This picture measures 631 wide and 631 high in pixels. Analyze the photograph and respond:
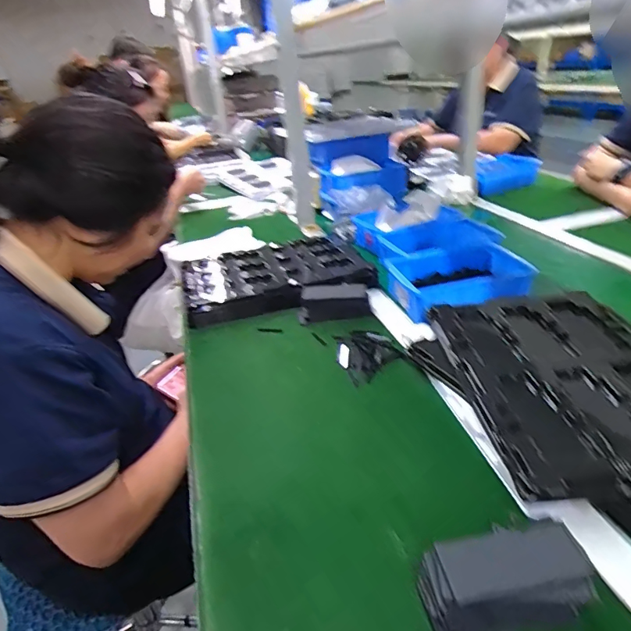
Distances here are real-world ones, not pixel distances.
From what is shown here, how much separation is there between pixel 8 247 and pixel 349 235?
0.67 m

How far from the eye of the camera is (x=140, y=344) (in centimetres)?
142.8

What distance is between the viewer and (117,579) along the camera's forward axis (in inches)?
25.37

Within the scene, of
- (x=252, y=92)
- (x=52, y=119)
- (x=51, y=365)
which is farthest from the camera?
(x=252, y=92)

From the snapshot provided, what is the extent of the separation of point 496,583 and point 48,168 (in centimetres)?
61.5

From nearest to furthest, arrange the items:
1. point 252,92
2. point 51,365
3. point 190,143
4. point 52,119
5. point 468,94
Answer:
point 51,365, point 52,119, point 468,94, point 190,143, point 252,92

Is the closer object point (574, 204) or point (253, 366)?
point (253, 366)

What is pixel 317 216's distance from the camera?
1197 mm

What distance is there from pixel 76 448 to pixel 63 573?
0.784 ft

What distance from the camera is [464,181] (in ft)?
3.96

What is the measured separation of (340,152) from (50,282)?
32.70 inches

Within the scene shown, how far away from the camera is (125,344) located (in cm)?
138.8

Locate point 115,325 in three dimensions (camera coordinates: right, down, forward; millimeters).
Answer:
(-532, 26, 1252)

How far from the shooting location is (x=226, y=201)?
1.36 metres

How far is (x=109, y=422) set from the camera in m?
0.54

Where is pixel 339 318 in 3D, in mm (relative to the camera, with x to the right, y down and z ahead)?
(37, 4, 727)

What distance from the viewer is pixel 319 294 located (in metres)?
0.76

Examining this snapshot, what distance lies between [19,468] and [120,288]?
36.04 inches

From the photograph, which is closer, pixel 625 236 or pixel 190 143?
pixel 625 236

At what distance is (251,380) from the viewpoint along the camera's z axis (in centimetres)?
64.4

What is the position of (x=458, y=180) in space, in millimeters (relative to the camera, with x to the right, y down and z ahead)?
(364, -344, 1200)

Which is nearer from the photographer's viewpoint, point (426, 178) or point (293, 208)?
point (293, 208)

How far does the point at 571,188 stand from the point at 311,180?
69.7 cm
